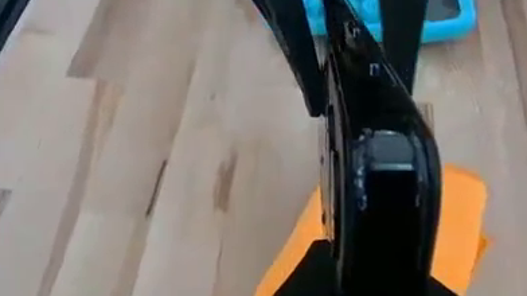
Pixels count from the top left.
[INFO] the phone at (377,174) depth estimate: 5.7 cm
